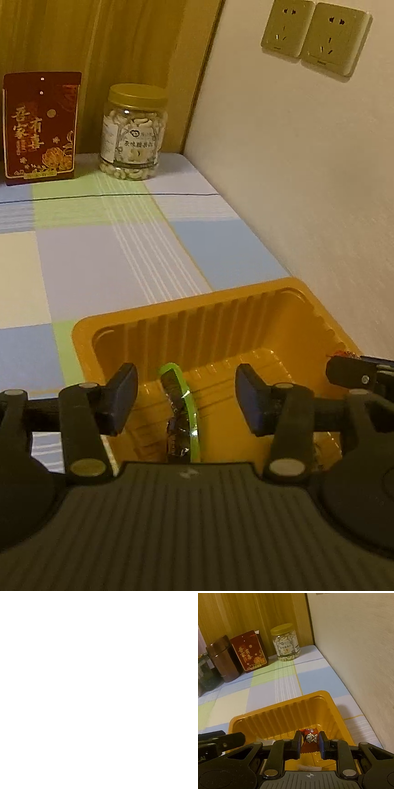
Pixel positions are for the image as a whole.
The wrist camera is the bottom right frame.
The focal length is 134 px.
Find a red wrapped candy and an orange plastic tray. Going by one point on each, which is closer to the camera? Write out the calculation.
Red wrapped candy: pixel (309, 736), depth ≈ 12.9 cm
Orange plastic tray: pixel (281, 711), depth ≈ 25.7 cm
Comparison: 12.9 < 25.7
Closer to the camera: red wrapped candy
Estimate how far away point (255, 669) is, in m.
0.518
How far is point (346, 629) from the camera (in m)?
0.246
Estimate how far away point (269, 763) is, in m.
0.063
